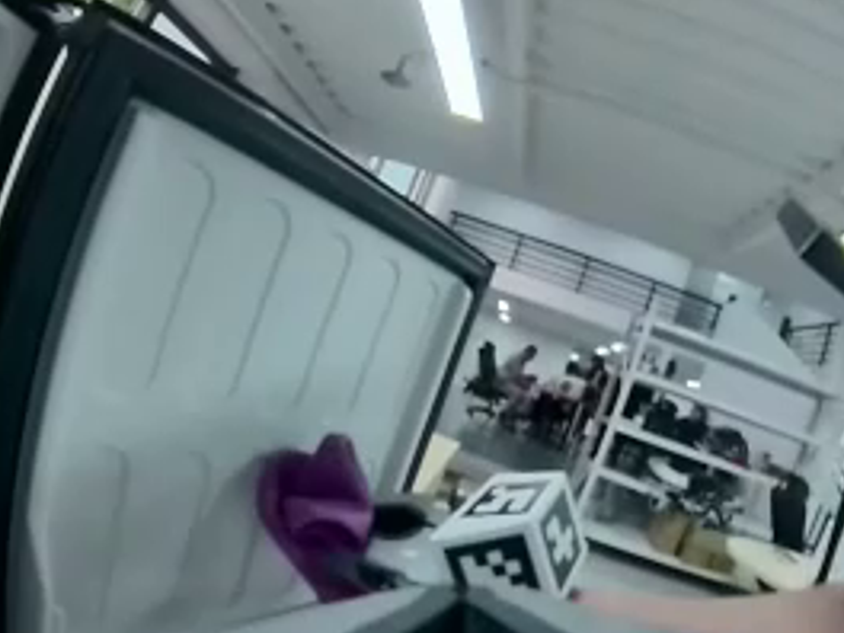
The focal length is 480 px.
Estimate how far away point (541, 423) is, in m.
4.219
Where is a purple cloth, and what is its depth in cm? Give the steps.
Location: (311, 503)
Opposite edges: (274, 538), (371, 505)
Span in pixels = √((371 − 274)² + (538 − 505)²) = 102 px
Physical span ≈ 7.2 cm
Distance from the camera = focal length × physical span / span in pixels = 480 × 7.2 / 102 = 33.9 cm
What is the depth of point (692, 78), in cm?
204.4
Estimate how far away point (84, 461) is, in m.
0.218
